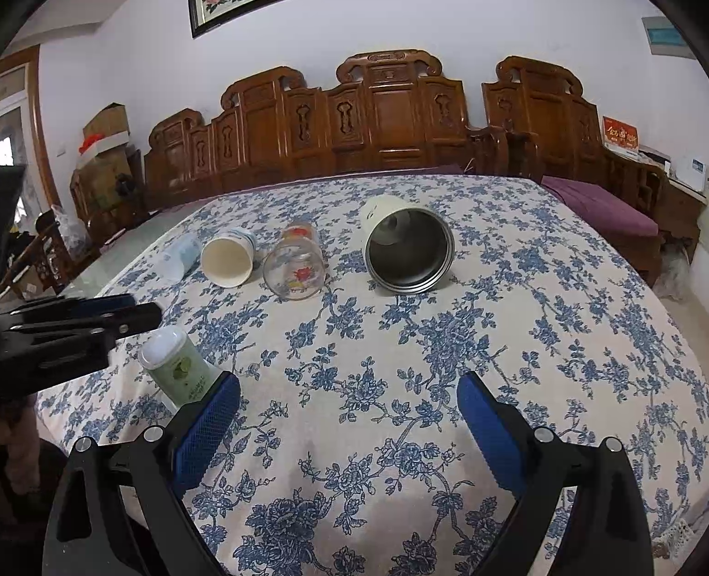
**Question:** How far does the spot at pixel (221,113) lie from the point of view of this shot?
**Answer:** 51.9 in

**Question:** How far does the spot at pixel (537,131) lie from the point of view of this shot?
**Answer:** 40.7 in

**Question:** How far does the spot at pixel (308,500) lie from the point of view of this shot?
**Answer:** 5.3 in

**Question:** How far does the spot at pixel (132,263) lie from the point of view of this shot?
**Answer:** 20.4 in

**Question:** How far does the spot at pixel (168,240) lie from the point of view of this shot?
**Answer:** 23.3 in

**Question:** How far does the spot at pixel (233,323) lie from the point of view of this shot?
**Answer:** 11.3 in

